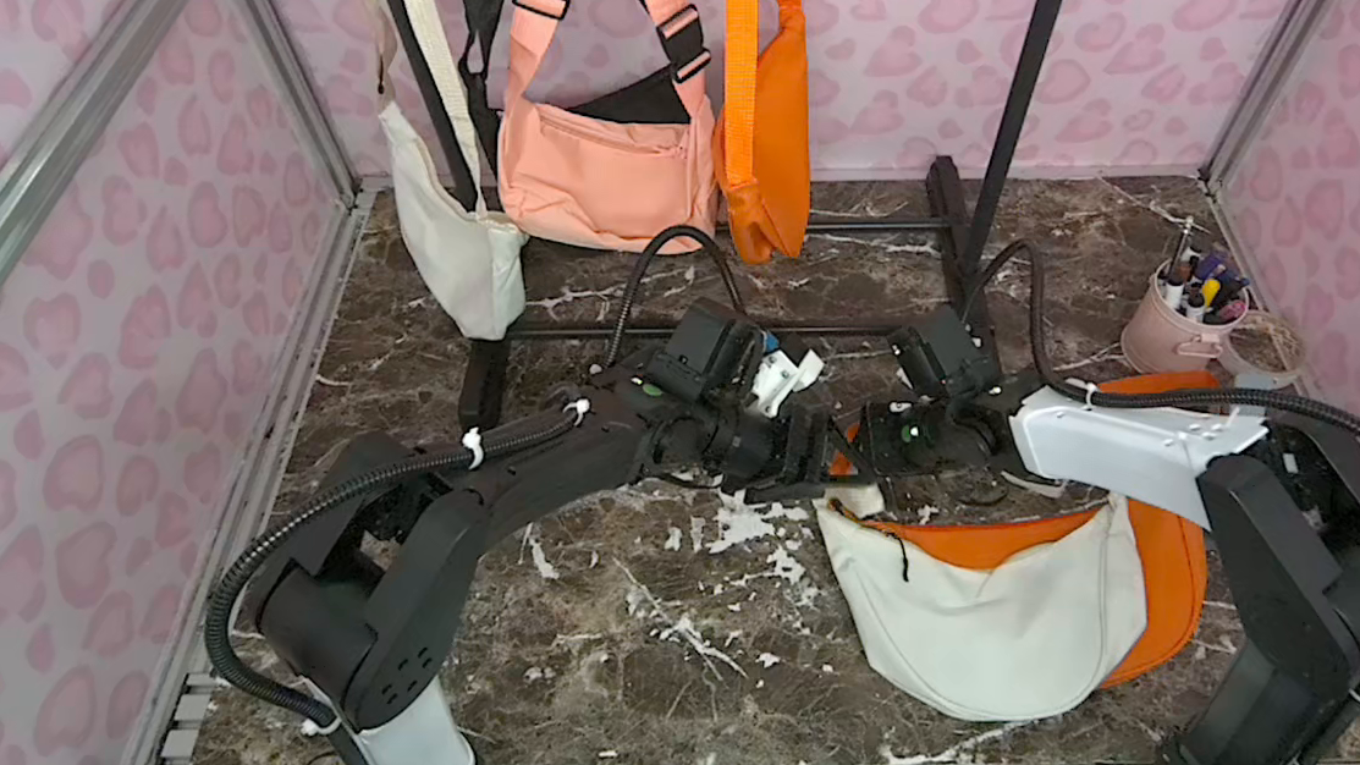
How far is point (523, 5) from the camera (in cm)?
77.4
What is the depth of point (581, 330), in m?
1.092
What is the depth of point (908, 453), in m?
0.838
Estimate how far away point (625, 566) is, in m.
0.899
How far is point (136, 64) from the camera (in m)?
0.807
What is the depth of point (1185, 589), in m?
0.836
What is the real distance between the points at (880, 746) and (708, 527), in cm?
25.1
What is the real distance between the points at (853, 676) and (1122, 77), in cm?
78.3
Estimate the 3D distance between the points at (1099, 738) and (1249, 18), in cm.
81.4
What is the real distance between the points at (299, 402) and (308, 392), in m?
0.014
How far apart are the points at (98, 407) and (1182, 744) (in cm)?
92.7
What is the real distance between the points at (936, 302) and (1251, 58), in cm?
49.8
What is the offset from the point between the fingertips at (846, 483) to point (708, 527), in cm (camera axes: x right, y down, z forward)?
-12.8, 6.7, 9.2
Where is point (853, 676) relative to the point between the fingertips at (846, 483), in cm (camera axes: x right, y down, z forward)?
0.7, 17.6, 0.2
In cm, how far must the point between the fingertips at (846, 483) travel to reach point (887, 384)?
21.8
